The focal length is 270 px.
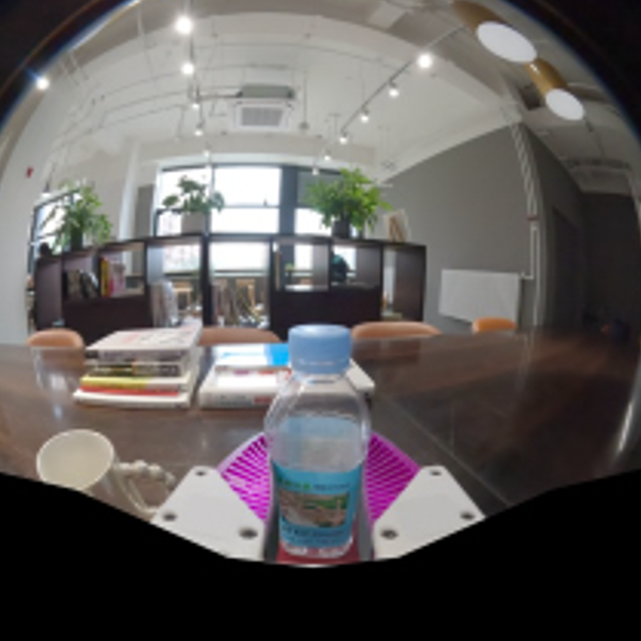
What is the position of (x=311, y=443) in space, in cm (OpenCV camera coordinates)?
(-0.4, 5.8, 11.9)

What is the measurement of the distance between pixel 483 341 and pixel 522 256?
2567 mm

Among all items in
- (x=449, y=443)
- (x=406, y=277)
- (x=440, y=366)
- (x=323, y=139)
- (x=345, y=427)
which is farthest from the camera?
(x=323, y=139)

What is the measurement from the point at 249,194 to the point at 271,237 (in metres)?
4.785

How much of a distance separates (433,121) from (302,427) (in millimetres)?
5195

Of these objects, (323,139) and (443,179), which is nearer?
(443,179)

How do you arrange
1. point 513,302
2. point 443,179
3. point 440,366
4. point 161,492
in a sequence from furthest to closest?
point 443,179 > point 513,302 > point 440,366 > point 161,492

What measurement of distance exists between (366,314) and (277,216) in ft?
15.571

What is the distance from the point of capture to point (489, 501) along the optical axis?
177 millimetres

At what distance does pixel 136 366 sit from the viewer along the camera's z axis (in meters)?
0.379

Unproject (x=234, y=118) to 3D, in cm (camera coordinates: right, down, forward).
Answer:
(-113.3, -274.2, 269.2)

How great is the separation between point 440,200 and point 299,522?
4572mm

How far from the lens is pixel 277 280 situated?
155.9 centimetres

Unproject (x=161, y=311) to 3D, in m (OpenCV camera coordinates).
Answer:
(-0.989, -0.061, 1.459)

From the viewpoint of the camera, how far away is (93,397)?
30.9 centimetres

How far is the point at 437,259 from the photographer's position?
393.7cm

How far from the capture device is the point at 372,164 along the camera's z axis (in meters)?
5.426

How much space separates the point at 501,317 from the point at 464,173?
2.180 m

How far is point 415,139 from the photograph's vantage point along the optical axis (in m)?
4.024

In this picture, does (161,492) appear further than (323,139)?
No

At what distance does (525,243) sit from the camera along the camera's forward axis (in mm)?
2338

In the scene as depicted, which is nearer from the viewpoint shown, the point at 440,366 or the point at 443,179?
the point at 440,366

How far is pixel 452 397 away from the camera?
0.427 meters
